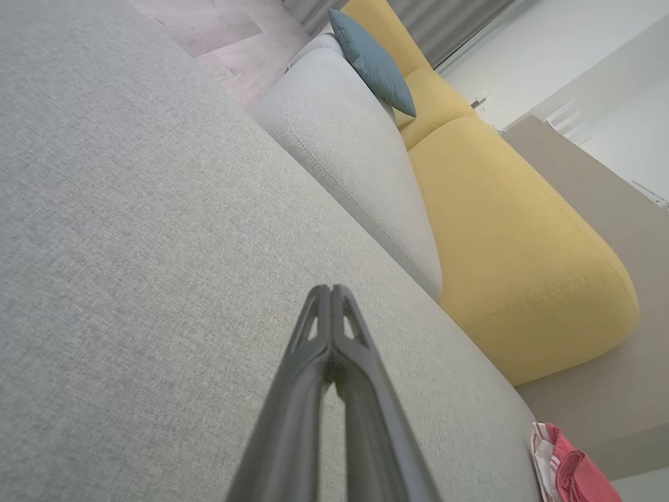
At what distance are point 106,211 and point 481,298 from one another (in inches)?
30.31

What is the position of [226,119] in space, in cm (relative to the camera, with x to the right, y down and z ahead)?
(-11.0, -13.4, 34.9)

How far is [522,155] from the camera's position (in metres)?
1.577

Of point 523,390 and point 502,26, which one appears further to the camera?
point 502,26

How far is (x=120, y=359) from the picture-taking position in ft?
0.487

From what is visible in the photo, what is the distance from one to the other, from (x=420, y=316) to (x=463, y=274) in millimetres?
478

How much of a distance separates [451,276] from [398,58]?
2.255 metres

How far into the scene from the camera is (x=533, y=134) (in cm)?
162.1

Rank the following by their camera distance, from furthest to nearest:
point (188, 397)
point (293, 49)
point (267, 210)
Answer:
point (293, 49), point (267, 210), point (188, 397)

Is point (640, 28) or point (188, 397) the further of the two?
point (640, 28)

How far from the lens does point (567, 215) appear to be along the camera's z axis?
0.820 m

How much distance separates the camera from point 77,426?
0.125m

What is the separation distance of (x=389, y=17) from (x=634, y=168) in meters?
1.920

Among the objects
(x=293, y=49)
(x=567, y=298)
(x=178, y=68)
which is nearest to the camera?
(x=178, y=68)

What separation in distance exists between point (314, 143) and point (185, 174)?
0.404 m

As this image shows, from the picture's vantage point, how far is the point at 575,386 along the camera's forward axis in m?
0.806

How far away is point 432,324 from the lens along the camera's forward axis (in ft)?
1.485

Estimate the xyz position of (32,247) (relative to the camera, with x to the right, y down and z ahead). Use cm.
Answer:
(-13.4, -0.2, 14.5)

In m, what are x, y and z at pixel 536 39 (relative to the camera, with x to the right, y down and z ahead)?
(1.322, -1.388, 2.245)

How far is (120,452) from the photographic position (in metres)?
0.132

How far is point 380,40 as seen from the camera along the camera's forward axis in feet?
8.314

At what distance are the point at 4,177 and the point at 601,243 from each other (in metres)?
0.958

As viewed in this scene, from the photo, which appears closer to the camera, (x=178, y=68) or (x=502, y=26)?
(x=178, y=68)
